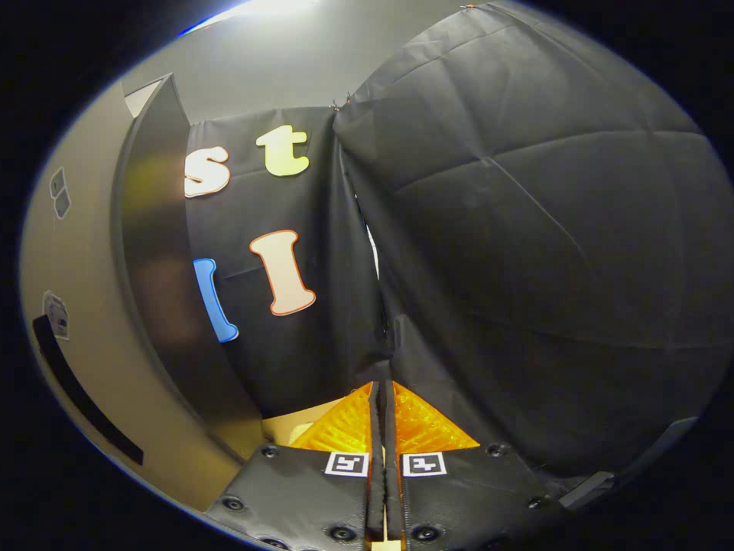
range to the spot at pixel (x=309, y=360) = 33.8 in
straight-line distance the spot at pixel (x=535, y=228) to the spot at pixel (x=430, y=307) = 15.8 in
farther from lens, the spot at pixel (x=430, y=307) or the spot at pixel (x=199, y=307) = The spot at pixel (x=430, y=307)
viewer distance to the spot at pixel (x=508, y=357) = 18.3 in
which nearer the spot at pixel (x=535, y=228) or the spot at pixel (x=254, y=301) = The spot at pixel (x=535, y=228)
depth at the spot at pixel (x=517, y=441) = 17.8 in
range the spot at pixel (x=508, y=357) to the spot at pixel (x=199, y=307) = 28.0 in
